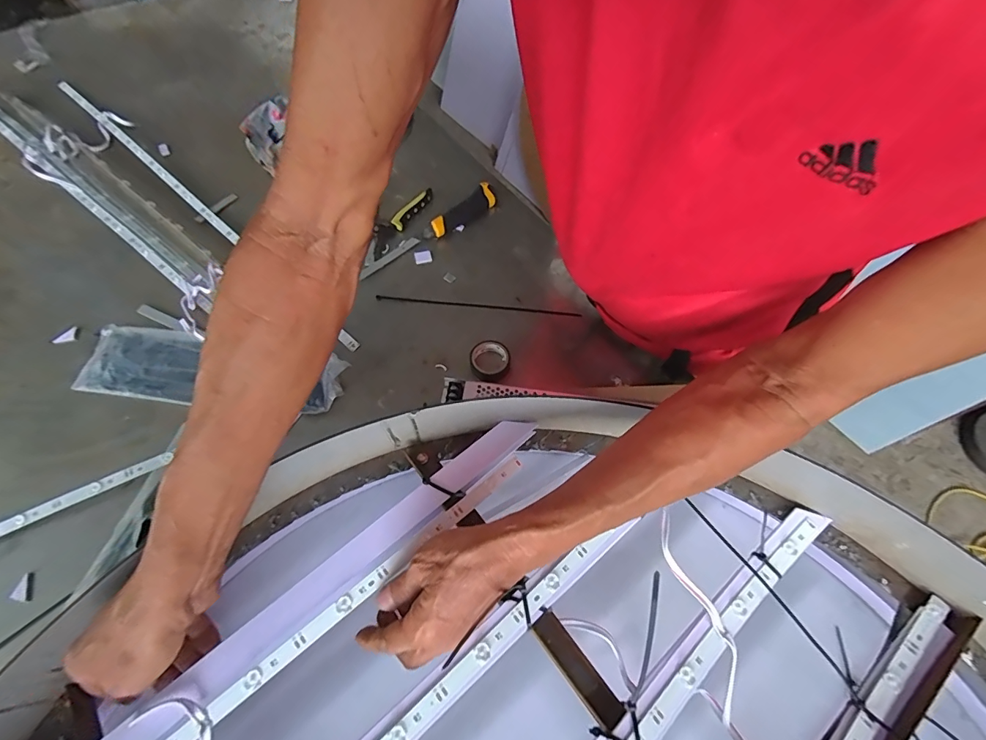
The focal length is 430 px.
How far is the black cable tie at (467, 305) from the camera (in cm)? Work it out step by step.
Opposite edges: (375, 297), (583, 316)
Actual span parallel to the image plane ~ 30.4 cm
Apparent span = sqrt((583 - 375)**2 + (316 - 297)**2) = 209 px
Distance from the camera = focal length * actual span / apparent span = 430 * 30.4 / 209 = 62.5 cm
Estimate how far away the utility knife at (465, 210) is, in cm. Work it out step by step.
Opposite edges: (425, 238), (492, 187)
Actual span parallel to the image plane ~ 13.6 cm
Apparent span = sqrt((492 - 425)**2 + (238 - 187)**2) = 84 px
Distance from the camera = focal length * actual span / apparent span = 430 * 13.6 / 84 = 69.6 cm
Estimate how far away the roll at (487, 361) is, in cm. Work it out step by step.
Opposite edges: (469, 361), (510, 361)
Actual span parallel to the image plane ~ 5.5 cm
Apparent span = 510 - 469 = 41 px
Distance from the camera = focal length * actual span / apparent span = 430 * 5.5 / 41 = 57.7 cm
